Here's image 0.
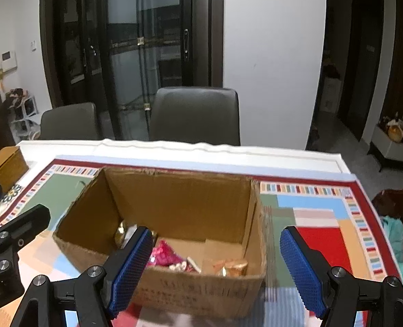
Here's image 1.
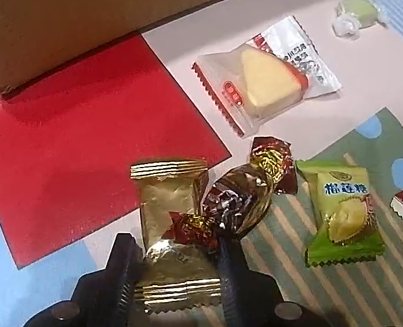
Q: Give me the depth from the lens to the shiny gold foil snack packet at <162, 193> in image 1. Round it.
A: ~13 centimeters
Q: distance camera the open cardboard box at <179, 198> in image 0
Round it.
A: ~31 centimeters
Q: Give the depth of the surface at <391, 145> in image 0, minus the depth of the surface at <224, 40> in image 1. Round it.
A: 124 centimeters
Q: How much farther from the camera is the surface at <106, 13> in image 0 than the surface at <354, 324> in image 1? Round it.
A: 103 centimeters
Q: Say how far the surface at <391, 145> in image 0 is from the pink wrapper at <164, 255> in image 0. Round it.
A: ~220 centimeters
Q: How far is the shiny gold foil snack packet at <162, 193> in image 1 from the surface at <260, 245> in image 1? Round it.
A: ~4 centimeters
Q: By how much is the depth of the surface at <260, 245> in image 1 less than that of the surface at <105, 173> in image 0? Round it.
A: 17 centimeters
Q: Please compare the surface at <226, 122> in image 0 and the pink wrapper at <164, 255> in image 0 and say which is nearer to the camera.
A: the pink wrapper at <164, 255> in image 0
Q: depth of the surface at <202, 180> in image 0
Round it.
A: ~28 centimeters
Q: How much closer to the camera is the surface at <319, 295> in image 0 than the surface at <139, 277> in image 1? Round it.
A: 5 centimeters
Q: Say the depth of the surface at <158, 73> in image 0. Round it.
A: ~138 centimeters
